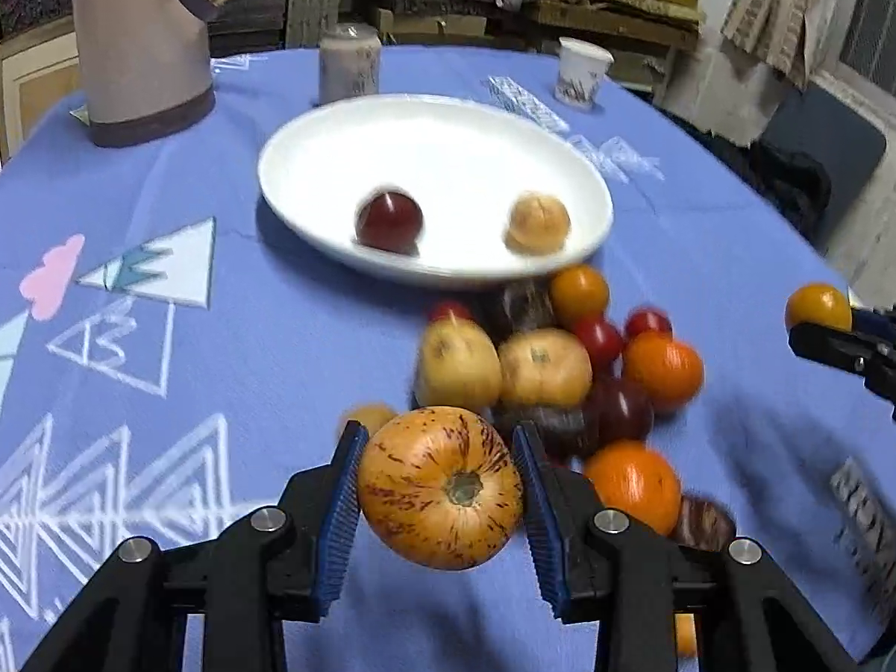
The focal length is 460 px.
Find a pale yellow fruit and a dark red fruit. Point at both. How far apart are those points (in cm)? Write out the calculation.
Pale yellow fruit: pixel (539, 222), depth ~ 27.9 cm
Dark red fruit: pixel (389, 221), depth ~ 25.2 cm
Gap in the image plane ~ 9.0 cm
Depth gap = 27.9 - 25.2 = 2.7 cm
Distance = sqrt(gap in the image plane**2 + depth gap**2) = sqrt(9.0**2 + 2.7**2) = 9.4 cm
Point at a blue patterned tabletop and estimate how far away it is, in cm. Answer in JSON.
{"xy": [142, 407], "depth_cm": 19.1}
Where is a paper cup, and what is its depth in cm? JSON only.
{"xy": [583, 71], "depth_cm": 51.8}
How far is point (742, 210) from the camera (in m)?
0.43
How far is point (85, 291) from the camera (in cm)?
23.5
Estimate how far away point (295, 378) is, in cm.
21.9
